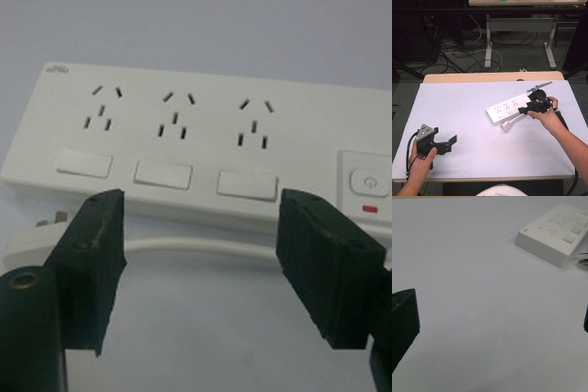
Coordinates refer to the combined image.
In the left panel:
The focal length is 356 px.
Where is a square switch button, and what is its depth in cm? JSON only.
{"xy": [369, 180], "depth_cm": 17.1}
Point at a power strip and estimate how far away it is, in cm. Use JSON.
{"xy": [208, 154], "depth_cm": 18.9}
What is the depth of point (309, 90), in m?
0.198
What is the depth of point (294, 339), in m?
0.173
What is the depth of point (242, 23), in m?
0.257
